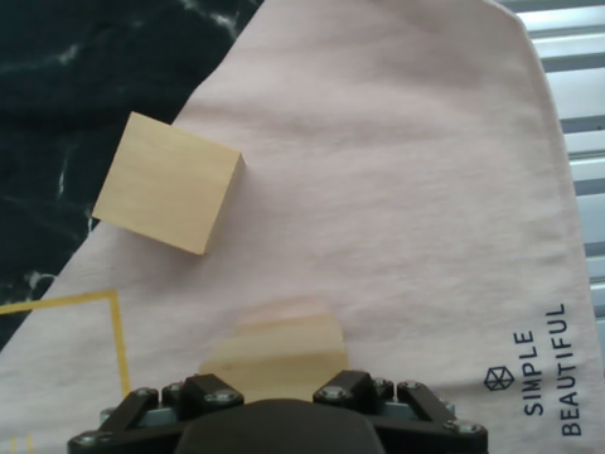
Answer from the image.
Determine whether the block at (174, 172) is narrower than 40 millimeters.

no

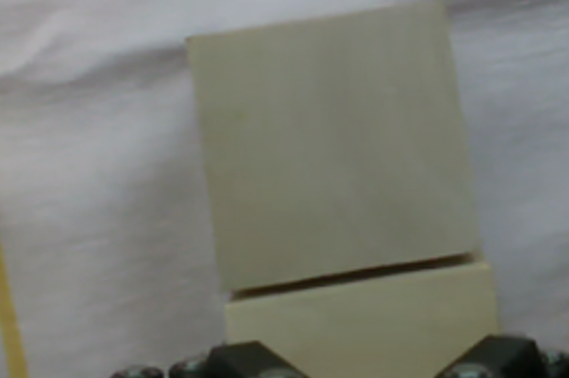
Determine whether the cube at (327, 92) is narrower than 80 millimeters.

yes

